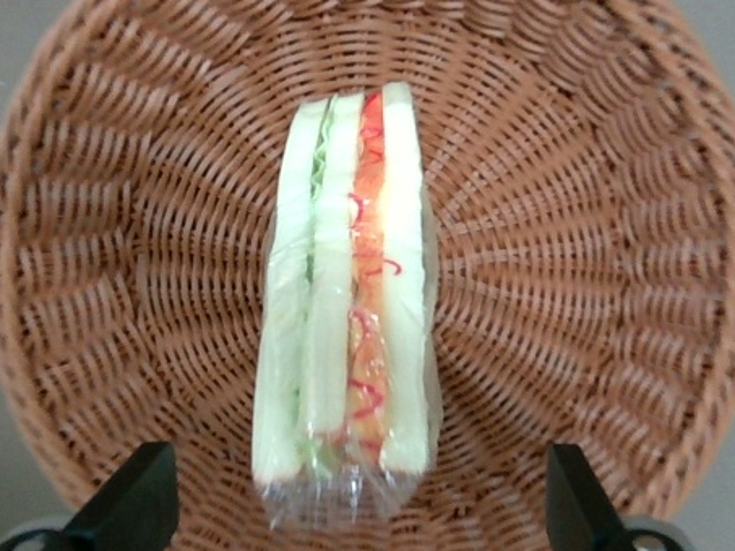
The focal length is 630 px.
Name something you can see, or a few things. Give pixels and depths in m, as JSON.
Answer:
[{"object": "sandwich", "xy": [346, 310], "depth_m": 0.180}, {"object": "basket", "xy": [602, 243], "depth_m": 0.264}]

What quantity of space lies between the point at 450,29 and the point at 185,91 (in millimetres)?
115

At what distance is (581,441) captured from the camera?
0.27m

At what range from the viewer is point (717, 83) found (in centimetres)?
21.1

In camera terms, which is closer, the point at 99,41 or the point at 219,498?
the point at 99,41

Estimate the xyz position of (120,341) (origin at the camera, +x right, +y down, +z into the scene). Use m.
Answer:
(-0.106, 0.028, 0.280)

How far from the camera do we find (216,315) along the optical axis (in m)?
0.28

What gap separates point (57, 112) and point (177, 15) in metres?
0.06

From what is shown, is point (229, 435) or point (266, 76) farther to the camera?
point (229, 435)

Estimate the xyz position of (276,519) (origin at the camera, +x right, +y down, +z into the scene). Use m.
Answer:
(-0.024, 0.065, 0.171)

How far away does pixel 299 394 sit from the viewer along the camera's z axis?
172mm

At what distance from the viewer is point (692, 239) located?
0.23 m

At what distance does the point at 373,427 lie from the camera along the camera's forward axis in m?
0.17

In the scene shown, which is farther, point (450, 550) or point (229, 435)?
point (229, 435)

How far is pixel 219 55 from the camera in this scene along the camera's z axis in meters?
0.26

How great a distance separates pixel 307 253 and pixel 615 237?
0.477ft

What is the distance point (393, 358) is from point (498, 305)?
105 millimetres

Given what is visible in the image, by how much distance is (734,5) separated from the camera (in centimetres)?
26.2
